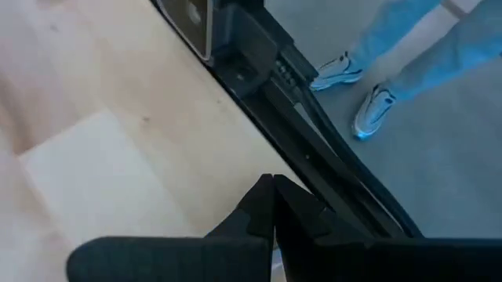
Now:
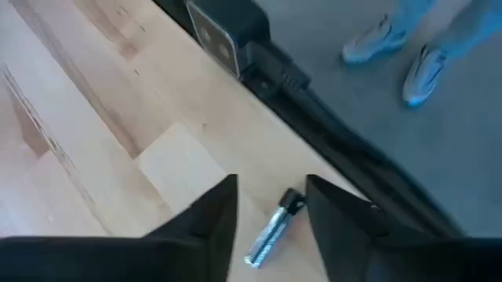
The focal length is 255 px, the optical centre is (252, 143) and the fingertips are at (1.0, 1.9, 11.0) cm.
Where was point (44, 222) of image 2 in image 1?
out of view
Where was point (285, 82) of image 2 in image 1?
[275, 75]
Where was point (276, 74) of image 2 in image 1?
[265, 59]
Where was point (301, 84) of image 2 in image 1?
[300, 81]
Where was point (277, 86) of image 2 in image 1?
[261, 78]
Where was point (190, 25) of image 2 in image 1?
out of view
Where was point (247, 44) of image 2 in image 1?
[229, 7]
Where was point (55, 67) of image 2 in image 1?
out of view
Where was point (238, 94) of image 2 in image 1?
[201, 85]
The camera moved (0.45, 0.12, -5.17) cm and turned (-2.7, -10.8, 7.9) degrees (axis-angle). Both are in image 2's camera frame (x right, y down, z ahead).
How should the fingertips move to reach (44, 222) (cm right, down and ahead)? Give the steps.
In image 1: out of view, so can't triangulate
Depth ≈ 17.9 cm
Right of the camera ≈ -14.8 cm
Down from the camera ≈ 5.7 cm
From the fingertips = (right, down, depth) − fingertips = (-14.8, 5.7, 17.9) − (1.0, 1.9, 11.0) = (-15.8, 3.8, 6.9) cm
Is that point where the fingertips would close? no
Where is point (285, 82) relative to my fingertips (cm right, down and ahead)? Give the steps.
In image 1: (275, 75)
Lens distortion: small
Corrected for the turn = (275, 75) rotated by (2.7, 10.8, -7.9) degrees = (314, 53)
Parallax in x = 314 − 285 = 29 px
Pixels from centre = 314 − 252 = 62 px
Depth = (focal length × move right − pixels from centre × move ahead) / parallax = (255 × 0.45 − 62 × (-5.17)) / 29 = (114.75 − (-320.54)) / 29 = 435.29 / 29 = 15.0 cm
Right of the camera = (x − centre x) × depth / focal length = (285 − 252) × 15.0 / 255 = 1.9 cm
Down from the camera = (y − centre y) × depth / focal length = (82 − 143) × 15.0 / 255 = -3.6 cm
From the fingertips = (right, down, depth) − fingertips = (1.9, -3.6, 15.0) − (1.0, 1.9, 11.0) = (0.9, -5.5, 4.0) cm
Is that point where the fingertips would close? no
